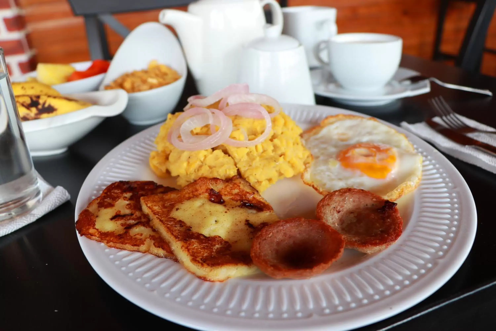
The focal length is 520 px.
Q1. Judging by depth only, is the small white bowl at column 73, row 122 nearer to the viewer than the golden brown fried slice at column 211, row 224?
A1. No.

Q2. I want to know how far the bowl of cereal at column 149, row 73 is from the camera. Use inches. Reply in plain English.
A2. Depth: 21.2in.

Q3. In the actual world, the small white bowl at column 73, row 122 is how far from the bowl of cereal at column 149, row 73? Use inches. Reply in plain English.
A3. I'd say 5.0in.

